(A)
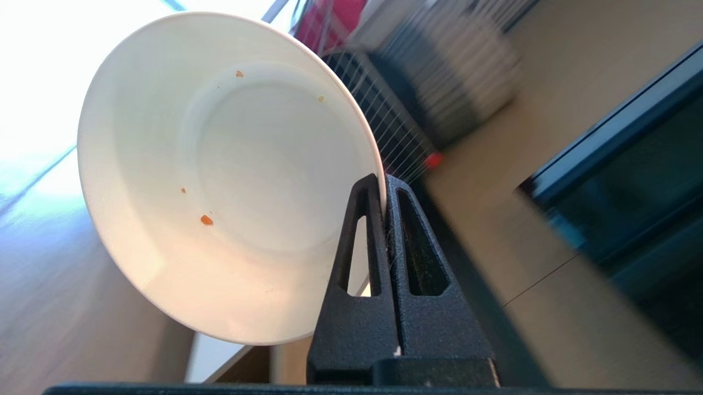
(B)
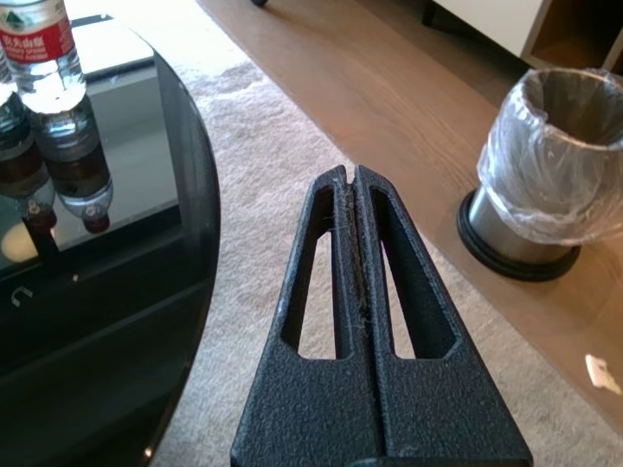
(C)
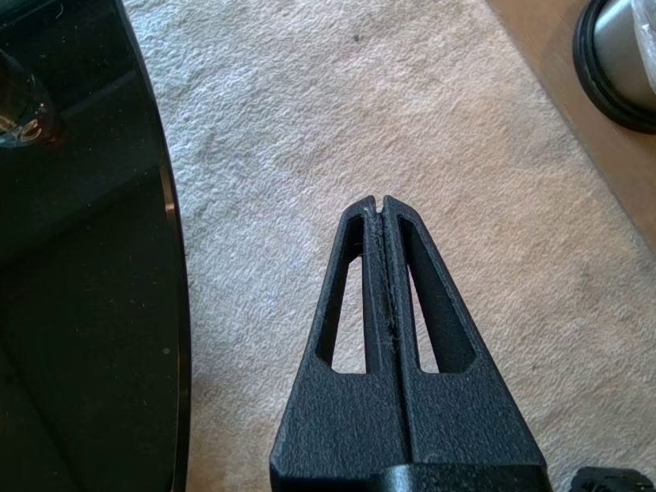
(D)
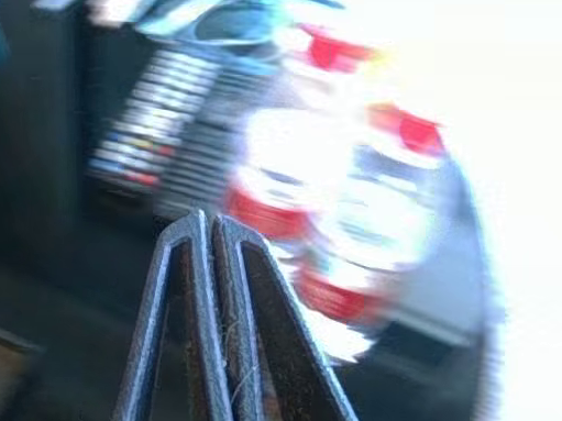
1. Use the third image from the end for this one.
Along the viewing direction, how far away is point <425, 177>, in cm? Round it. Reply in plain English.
Looks like 117 centimetres.
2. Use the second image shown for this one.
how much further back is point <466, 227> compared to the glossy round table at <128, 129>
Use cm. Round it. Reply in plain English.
Around 53 centimetres, I think.
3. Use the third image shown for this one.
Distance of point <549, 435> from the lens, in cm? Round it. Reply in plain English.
Looks like 64 centimetres.
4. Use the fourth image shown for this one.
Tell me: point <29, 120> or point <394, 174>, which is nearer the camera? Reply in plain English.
Point <394, 174> is closer.
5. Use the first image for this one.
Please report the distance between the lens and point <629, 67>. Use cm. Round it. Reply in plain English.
83 centimetres, roughly.
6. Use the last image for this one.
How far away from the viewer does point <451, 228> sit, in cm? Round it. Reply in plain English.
61 centimetres from the camera.
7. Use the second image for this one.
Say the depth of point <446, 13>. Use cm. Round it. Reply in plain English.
Point <446, 13> sits about 162 centimetres away.
